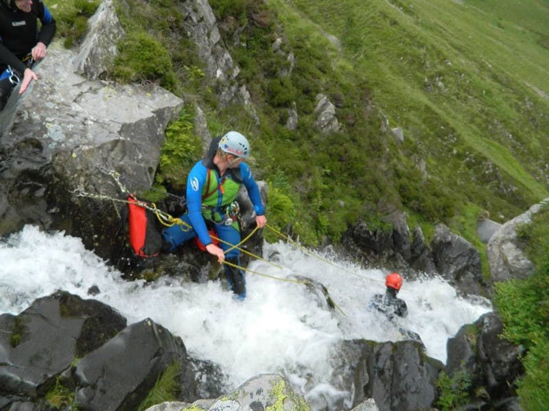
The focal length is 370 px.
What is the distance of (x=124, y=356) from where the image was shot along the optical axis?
6.00 meters

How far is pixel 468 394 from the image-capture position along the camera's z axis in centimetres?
764

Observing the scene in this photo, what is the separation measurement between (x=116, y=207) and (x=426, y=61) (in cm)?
4361

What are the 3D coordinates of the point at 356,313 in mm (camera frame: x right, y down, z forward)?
(2530, 3335, 11414)

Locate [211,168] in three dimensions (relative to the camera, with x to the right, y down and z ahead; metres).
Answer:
(-1.32, -0.78, 7.67)

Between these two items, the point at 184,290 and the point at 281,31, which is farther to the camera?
the point at 281,31

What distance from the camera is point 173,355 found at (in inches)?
268

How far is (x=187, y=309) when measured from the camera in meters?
8.48

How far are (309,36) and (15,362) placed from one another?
2325cm

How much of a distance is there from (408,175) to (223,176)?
1574 centimetres

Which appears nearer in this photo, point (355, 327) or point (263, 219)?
point (263, 219)

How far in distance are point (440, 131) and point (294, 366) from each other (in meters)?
33.7

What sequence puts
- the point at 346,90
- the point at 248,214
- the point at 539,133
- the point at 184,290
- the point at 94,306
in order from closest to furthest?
the point at 94,306 < the point at 184,290 < the point at 248,214 < the point at 346,90 < the point at 539,133

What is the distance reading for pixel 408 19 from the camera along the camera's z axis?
48156mm

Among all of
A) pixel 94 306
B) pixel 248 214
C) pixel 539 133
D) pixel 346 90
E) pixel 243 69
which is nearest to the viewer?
pixel 94 306

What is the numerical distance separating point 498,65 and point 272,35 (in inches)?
1973

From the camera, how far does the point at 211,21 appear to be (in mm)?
14844

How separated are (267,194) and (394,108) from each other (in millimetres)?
26177

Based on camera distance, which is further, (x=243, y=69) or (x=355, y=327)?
(x=243, y=69)

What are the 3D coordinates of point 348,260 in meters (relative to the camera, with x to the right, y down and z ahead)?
(3.08, 2.31, 15.44)

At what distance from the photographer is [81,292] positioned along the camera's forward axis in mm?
7398

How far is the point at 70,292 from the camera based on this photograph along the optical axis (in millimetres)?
7207

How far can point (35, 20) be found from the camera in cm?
771
